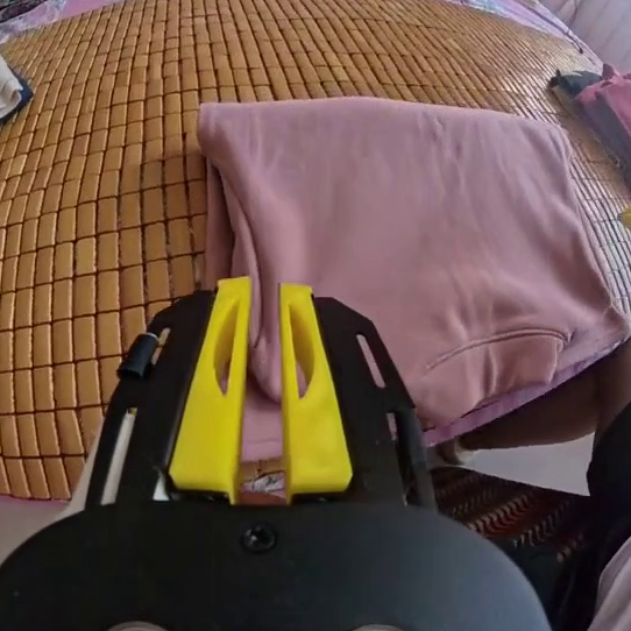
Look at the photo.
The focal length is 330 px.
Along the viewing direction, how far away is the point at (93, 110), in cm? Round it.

It's roughly 40cm from the lens.

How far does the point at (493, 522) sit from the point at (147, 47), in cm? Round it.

Close to 118cm.

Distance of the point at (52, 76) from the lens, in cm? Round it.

Its depth is about 41cm.

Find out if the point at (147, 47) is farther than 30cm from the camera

yep

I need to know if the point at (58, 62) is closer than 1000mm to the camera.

yep

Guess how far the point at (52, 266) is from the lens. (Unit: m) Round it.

About 0.33m.

